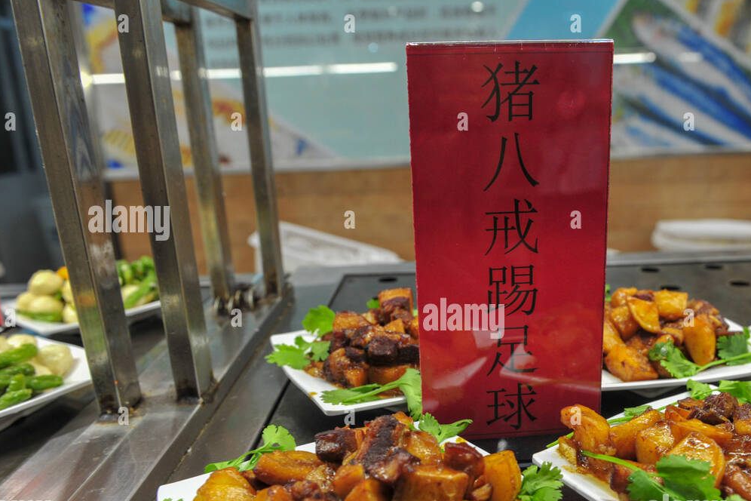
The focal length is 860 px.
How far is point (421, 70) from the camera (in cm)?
42.1
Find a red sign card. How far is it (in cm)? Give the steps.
Pixel: (509, 228)
Edge pixels: (509, 431), (512, 43)
Size in pixels = sqrt((512 - 509)^2 + (431 - 43)^2) = 388 px
Physical size: about 20.6 cm
Distance from the camera = focal length * physical size / size in pixels = 860 * 20.6 / 388 = 45.7 cm
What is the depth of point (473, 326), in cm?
47.1
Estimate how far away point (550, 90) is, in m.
0.434
